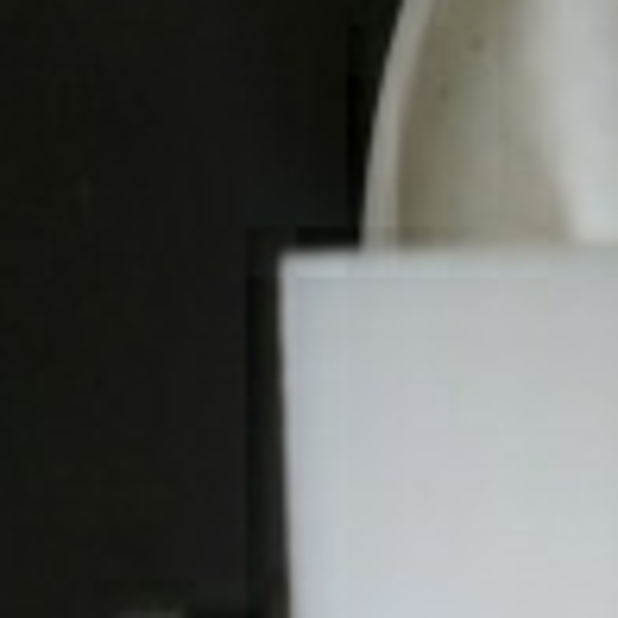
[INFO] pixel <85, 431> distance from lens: 18.5 cm.
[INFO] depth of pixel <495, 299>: 7.8 cm.
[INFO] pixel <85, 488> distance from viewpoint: 18.7 cm.
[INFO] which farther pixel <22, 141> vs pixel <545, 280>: Pixel <22, 141>.
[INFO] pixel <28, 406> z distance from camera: 18.7 cm.
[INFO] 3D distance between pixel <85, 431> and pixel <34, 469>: 1.0 cm.
